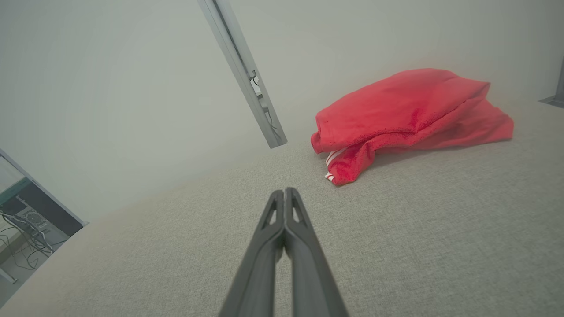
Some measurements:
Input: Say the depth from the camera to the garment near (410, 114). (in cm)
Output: 26.8 centimetres
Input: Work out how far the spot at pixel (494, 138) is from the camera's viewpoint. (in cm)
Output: 24.2 centimetres
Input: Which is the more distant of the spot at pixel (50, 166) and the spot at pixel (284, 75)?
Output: the spot at pixel (50, 166)
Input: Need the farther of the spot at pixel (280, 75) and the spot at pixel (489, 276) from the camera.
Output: the spot at pixel (280, 75)
